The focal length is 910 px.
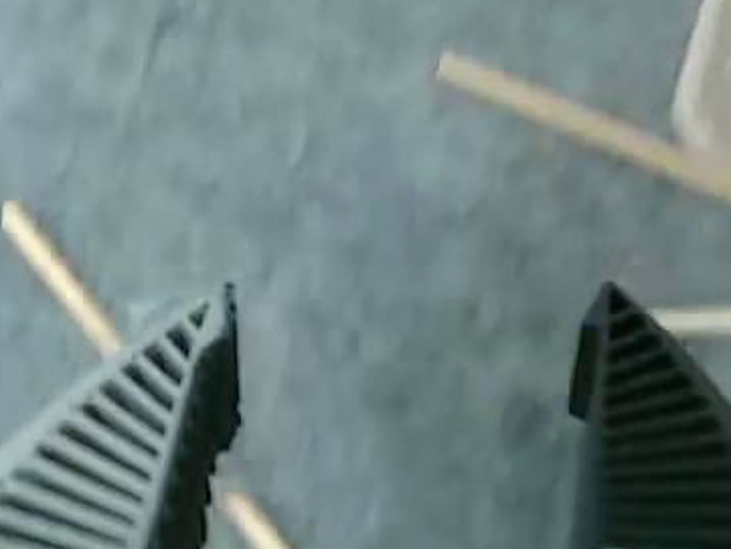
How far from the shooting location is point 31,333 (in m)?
0.233

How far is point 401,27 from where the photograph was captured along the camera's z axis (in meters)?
0.276

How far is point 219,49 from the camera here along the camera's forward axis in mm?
262

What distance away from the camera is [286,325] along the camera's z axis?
0.807 ft

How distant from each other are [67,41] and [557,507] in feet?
0.610

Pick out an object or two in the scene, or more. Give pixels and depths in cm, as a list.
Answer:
- thin stick (79, 302): 23.6 cm

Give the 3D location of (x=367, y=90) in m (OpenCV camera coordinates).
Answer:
(0.001, -0.055, 0.268)

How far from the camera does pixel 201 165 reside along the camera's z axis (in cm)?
25.2

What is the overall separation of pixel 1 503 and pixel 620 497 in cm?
6.1

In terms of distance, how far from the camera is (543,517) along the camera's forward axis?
24.7 cm

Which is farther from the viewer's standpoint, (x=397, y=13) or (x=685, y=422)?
(x=397, y=13)

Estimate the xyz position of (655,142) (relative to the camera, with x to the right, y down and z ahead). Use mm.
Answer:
(89, -41, 282)

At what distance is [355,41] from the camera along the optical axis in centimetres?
27.1

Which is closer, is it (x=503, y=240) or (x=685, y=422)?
(x=685, y=422)

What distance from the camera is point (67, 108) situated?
24.9cm

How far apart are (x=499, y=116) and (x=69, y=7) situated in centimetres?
13.0

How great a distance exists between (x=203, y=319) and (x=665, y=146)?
0.202m
